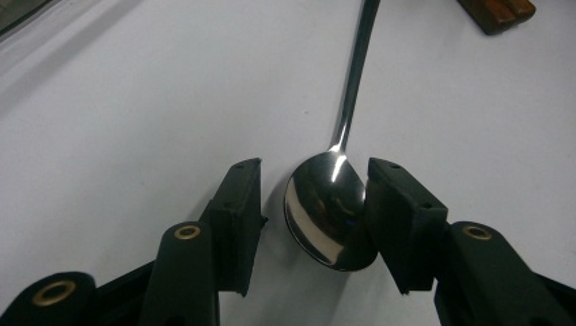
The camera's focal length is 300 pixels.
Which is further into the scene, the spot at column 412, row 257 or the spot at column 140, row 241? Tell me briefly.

The spot at column 140, row 241 is farther.

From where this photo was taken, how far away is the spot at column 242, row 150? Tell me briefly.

12.1 cm from the camera.

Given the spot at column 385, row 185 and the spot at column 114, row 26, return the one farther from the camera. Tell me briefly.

The more distant is the spot at column 114, row 26.

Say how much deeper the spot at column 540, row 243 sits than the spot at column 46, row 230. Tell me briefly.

Around 2.1 cm deeper.

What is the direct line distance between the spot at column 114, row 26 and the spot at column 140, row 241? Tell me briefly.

About 10.4 cm, straight-line.

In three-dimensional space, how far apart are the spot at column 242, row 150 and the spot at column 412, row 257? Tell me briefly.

Just about 7.6 cm.

